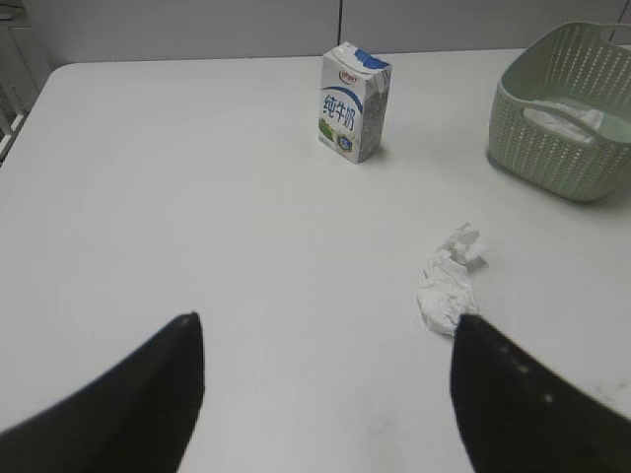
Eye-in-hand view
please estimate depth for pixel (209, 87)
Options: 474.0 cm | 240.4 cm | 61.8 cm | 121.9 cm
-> 61.8 cm
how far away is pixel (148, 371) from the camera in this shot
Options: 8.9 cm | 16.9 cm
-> 8.9 cm
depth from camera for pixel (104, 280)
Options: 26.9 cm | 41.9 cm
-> 41.9 cm
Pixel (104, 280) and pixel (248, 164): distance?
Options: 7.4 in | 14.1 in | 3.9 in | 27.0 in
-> 7.4 in
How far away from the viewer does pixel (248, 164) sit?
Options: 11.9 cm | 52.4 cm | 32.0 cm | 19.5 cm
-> 52.4 cm
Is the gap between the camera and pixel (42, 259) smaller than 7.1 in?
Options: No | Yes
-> No
